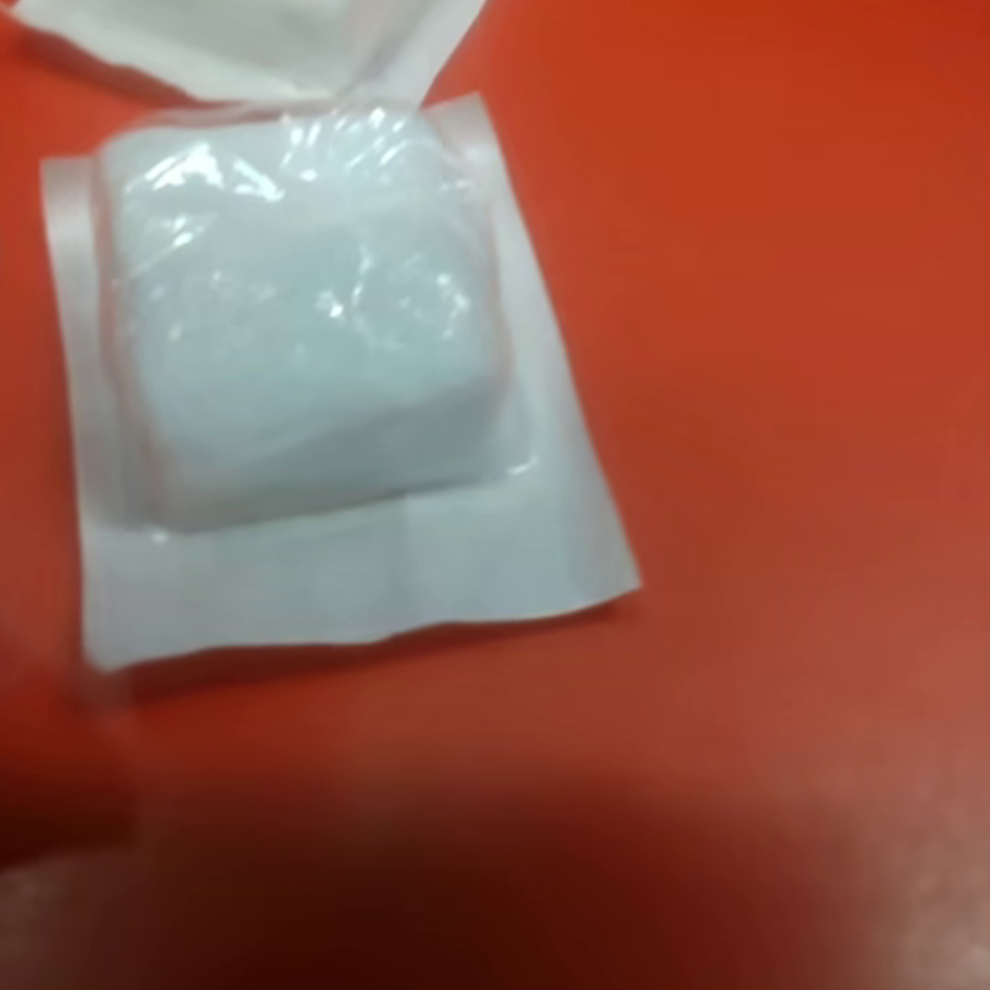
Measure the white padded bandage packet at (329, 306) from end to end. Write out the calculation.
Real span ≈ 7.3 cm
Edge pixels: (309, 107), (365, 641)
Apparent span = sqrt((365 - 309)^2 + (641 - 107)^2) = 537 px
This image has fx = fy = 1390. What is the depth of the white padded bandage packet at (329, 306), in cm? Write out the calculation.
Depth = focal length * real span / apparent span = 1390 * 7.3 / 537 = 18.9 cm
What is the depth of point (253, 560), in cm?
18.2
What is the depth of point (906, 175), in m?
0.226
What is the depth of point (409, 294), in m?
0.177
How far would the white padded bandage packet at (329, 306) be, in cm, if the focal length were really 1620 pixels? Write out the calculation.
Depth = focal length * real span / apparent span = 1620 * 7.3 / 537 = 22.0 cm
